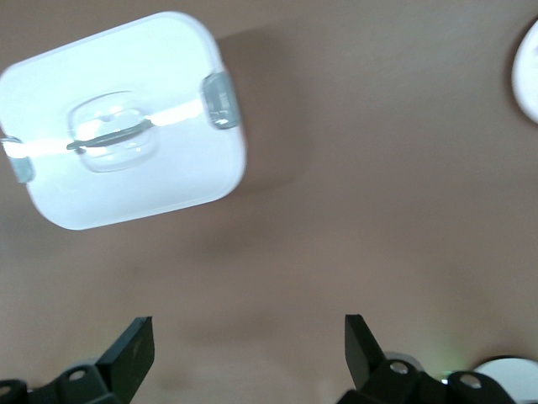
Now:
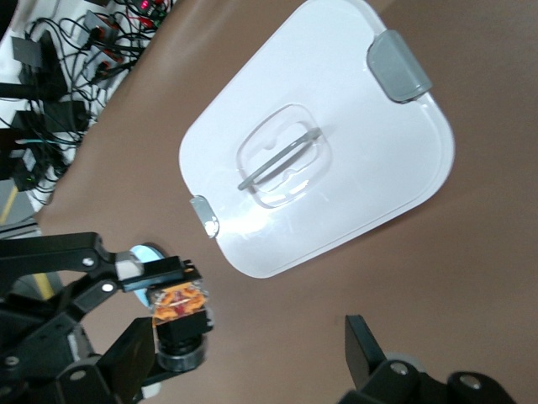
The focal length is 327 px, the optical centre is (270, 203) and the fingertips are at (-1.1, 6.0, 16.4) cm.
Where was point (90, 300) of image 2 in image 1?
out of view
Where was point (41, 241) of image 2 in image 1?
out of view
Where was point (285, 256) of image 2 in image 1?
[100, 214]
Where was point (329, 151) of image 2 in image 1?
[157, 142]
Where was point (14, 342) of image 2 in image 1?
out of view
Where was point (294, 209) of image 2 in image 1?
[117, 178]
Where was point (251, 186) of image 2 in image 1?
[79, 148]
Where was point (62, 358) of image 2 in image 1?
out of view
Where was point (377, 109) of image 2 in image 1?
[200, 126]
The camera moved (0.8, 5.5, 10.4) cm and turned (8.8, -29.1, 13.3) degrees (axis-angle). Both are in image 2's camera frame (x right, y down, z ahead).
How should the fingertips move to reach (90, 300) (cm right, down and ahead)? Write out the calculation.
Same point in image 1: out of view, so can't triangulate
Depth by eye ≈ 20.9 cm
Right of the camera ≈ -11.7 cm
Down from the camera ≈ 6.3 cm
Offset = (right, down, depth) - fingertips = (-11.7, 6.3, 20.9) - (-1.1, 6.0, 16.4) = (-10.6, 0.3, 4.5) cm
Between the fingers? no
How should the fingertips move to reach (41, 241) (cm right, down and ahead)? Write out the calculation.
Same point in image 1: out of view, so can't triangulate
Depth by eye ≈ 20.1 cm
Right of the camera ≈ -14.3 cm
Down from the camera ≈ 2.4 cm
Offset = (right, down, depth) - fingertips = (-14.3, 2.4, 20.1) - (-1.1, 6.0, 16.4) = (-13.2, -3.6, 3.7) cm
Between the fingers? no
